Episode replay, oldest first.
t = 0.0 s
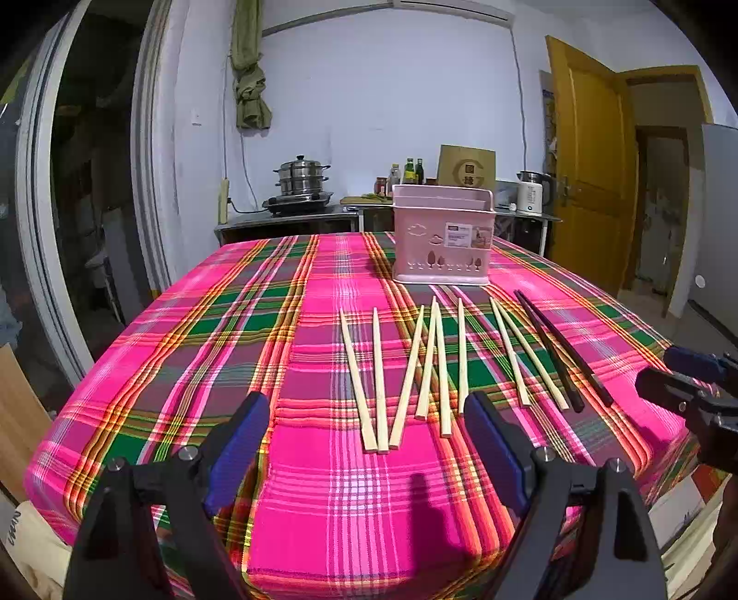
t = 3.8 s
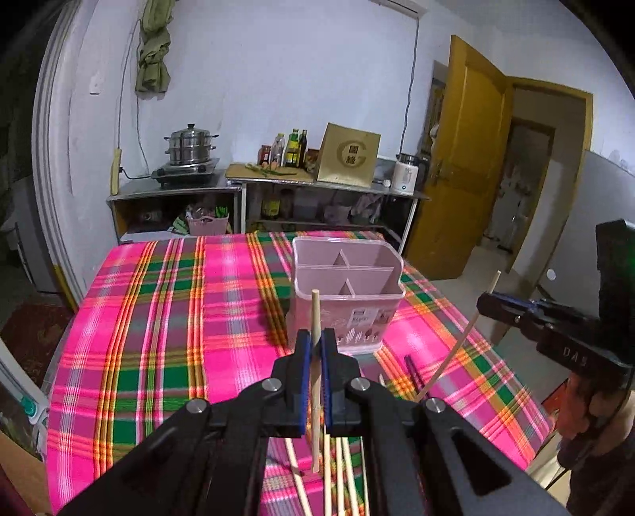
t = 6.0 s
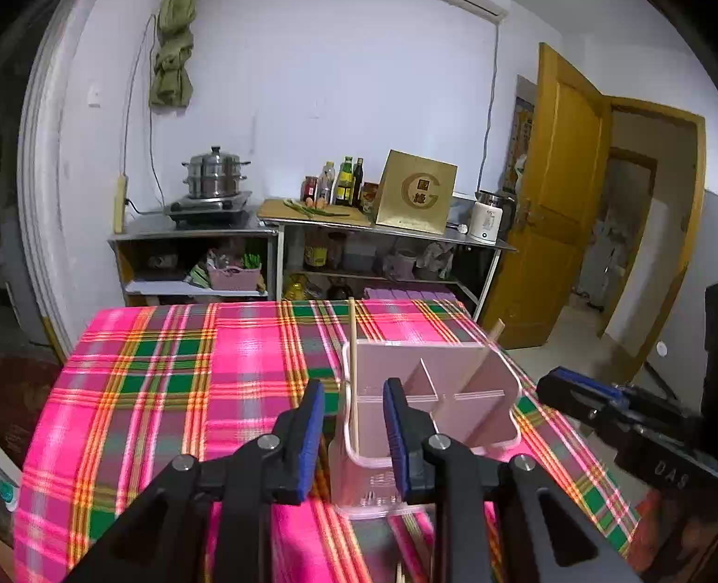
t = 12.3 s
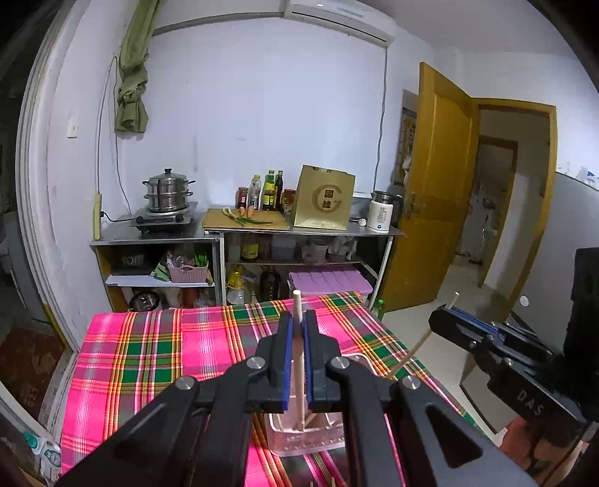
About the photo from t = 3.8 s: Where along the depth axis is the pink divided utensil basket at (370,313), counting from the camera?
31.1 cm
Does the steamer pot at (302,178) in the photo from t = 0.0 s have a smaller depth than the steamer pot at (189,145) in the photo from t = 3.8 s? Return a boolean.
false
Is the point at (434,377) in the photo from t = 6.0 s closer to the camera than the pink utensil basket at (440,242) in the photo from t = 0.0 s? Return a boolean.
true
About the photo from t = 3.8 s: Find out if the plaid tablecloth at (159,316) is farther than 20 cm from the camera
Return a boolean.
true
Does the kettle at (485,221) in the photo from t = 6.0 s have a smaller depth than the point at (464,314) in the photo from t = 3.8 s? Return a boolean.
true
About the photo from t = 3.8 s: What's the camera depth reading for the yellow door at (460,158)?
132.2 cm
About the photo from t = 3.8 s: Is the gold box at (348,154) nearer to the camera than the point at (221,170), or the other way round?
the gold box at (348,154)
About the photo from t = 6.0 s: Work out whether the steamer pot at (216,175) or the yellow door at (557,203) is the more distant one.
the yellow door
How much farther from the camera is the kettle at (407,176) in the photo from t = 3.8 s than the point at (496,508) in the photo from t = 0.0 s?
113.1 cm
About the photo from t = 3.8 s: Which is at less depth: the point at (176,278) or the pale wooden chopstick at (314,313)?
the pale wooden chopstick at (314,313)
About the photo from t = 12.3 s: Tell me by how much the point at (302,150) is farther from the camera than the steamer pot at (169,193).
38.7 cm
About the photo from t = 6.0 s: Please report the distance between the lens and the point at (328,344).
44.0 cm
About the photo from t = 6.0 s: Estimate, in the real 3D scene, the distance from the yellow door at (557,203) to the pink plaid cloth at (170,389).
181.4 cm
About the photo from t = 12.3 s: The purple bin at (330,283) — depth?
148.6 cm
